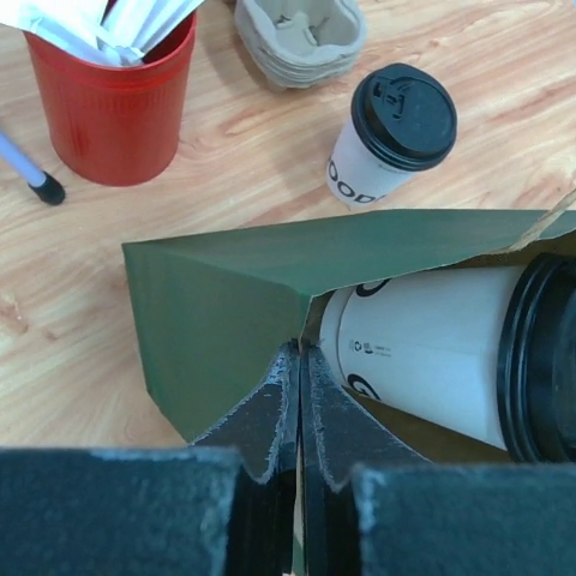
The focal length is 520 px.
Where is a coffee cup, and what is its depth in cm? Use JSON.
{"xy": [396, 137], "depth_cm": 38.9}
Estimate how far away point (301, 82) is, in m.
0.463
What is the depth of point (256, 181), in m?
0.479
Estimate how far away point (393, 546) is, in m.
0.033
